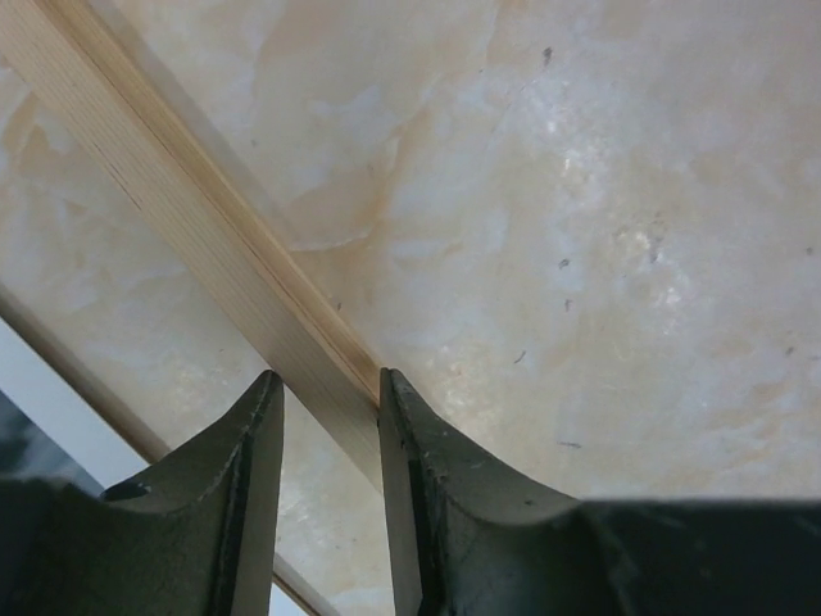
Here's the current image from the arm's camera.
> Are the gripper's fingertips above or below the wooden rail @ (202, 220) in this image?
Below.
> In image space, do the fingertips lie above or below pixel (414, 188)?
Below.
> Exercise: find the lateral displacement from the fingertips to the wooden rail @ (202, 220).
3.2 cm left.
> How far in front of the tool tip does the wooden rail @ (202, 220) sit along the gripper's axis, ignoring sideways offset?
Around 2.5 cm.
